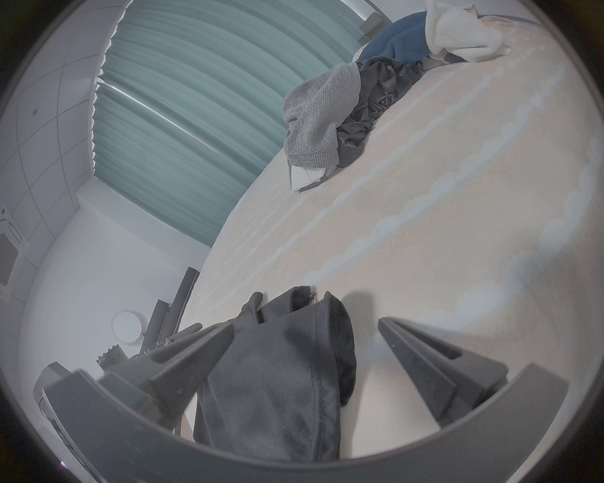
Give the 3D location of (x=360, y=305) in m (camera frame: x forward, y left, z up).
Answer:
(0.107, -0.042, -0.045)

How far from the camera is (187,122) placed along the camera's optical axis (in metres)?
1.13

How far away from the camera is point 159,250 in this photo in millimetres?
1943

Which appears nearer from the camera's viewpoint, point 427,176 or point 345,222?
point 427,176

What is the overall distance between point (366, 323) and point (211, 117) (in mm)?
1786

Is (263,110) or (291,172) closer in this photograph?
(291,172)

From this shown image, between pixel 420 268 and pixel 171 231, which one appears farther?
pixel 171 231

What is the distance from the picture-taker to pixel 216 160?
146.1 centimetres

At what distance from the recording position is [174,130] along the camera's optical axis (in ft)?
3.81

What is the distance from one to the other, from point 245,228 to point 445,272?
21.39 inches

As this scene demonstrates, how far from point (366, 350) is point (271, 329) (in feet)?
0.30

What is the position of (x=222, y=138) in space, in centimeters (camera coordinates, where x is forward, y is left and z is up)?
(129.8, 74.7, 97.8)

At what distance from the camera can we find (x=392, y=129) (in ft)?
0.57

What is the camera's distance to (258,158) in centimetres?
146.0

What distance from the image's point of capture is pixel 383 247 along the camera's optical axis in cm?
11.5

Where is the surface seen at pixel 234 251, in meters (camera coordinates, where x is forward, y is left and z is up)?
(0.501, 0.215, -0.031)

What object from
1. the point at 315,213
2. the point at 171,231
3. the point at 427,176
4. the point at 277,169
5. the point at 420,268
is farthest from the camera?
the point at 171,231

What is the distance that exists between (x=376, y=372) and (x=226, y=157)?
6.025ft

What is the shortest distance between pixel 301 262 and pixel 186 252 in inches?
107.05

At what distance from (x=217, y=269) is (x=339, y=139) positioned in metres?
0.63

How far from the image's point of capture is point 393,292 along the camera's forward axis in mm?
93

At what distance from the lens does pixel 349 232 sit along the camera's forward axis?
152mm

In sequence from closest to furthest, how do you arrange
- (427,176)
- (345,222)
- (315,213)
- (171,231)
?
(427,176) → (345,222) → (315,213) → (171,231)
